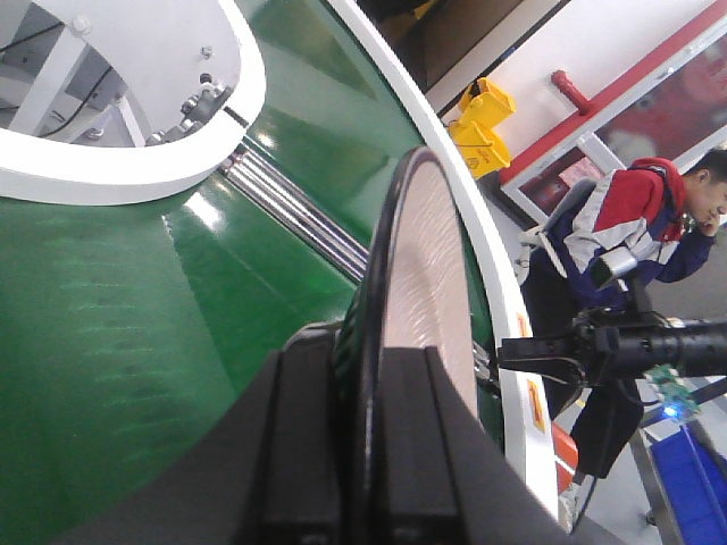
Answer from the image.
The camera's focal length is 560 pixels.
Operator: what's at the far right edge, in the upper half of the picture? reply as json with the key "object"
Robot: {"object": "person"}
Operator: Depth to the point at (423, 261), please. Give it in m. A rough figure will do.
Robot: 0.20 m
Operator: What distance is there between the spot at pixel (180, 396) and the point at (423, 261) in m? A rough figure will do.
Robot: 0.28 m
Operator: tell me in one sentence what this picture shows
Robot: a wide, warped view from a gripper over a shiny green surface with a pale rim, with some machinery and other things around it.
Operator: What distance separates the spot at pixel (192, 226) from the camera in m? A rough figure will do.
Robot: 0.55 m
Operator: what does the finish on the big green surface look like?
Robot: smooth and glossy
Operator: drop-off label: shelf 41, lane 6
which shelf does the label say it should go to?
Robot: it should go to shelf 41.
